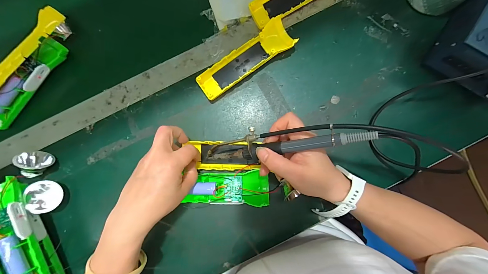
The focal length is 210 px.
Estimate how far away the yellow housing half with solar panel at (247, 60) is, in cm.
33.0
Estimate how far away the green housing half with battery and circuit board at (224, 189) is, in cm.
31.0
